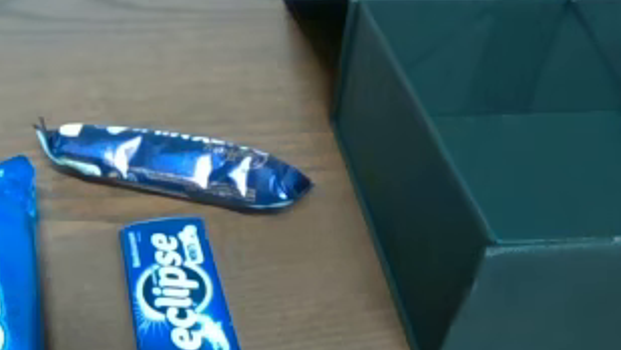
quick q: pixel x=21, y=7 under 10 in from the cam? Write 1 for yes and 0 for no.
0

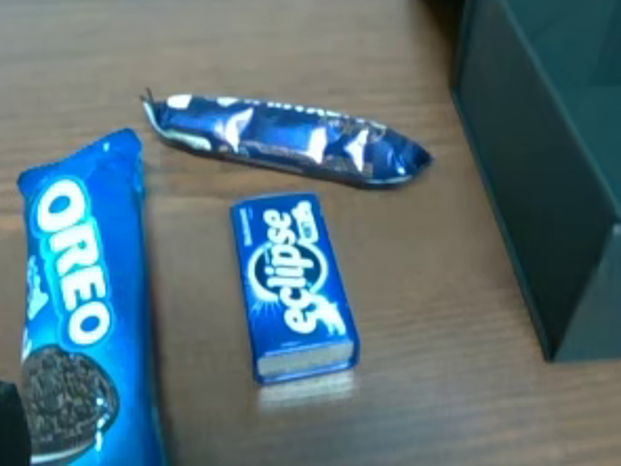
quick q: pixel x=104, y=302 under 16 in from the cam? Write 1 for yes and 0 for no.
1

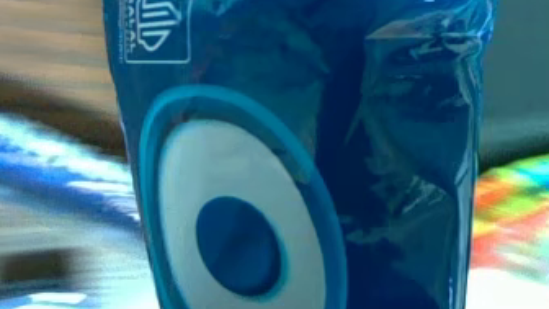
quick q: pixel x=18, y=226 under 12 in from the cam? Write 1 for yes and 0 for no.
1

